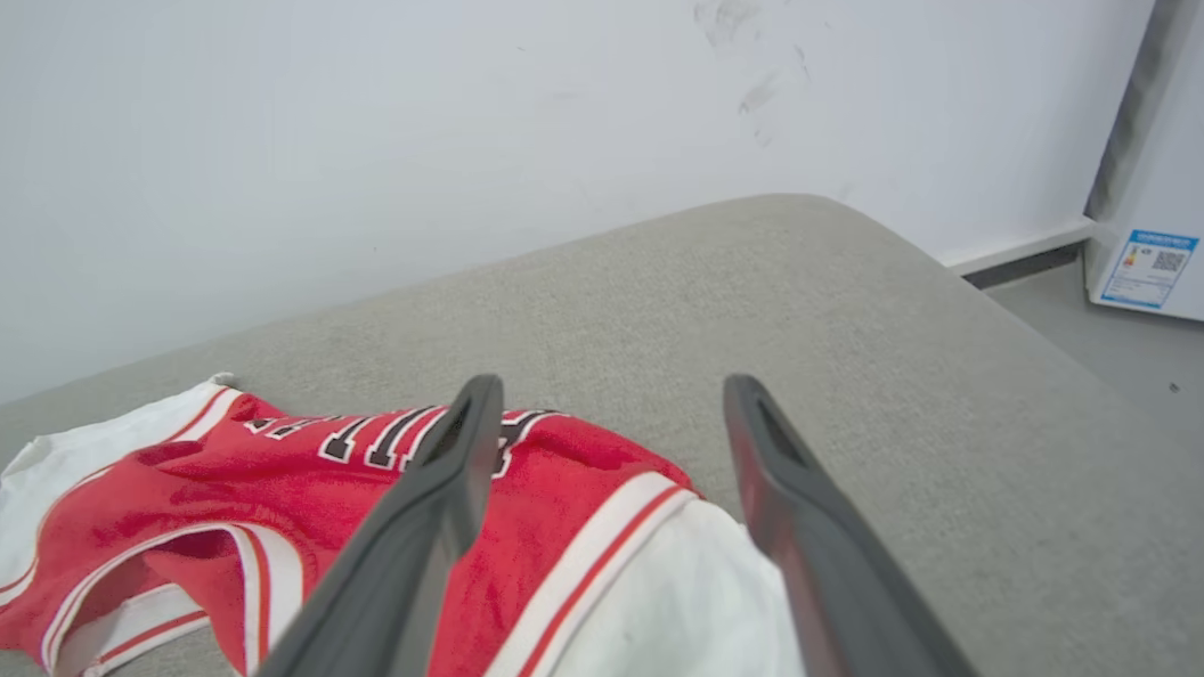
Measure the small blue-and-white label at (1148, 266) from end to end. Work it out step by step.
Real size ≈ 10.0 cm
Endpoints: (1130, 303), (1166, 234)
Size in pixels = sqrt((1166 - 1130)^2 + (303 - 234)^2) = 78 px
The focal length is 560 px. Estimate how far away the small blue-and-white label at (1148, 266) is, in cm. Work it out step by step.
Distance from the camera = focal length * real size / size in pixels = 560 * 10.0 / 78 = 71.8 cm
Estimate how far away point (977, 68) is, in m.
0.634
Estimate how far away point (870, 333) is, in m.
0.310
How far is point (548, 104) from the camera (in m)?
0.558
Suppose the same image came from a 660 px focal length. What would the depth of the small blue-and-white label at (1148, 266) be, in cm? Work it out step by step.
Distance from the camera = focal length * real size / size in pixels = 660 * 10.0 / 78 = 84.6 cm
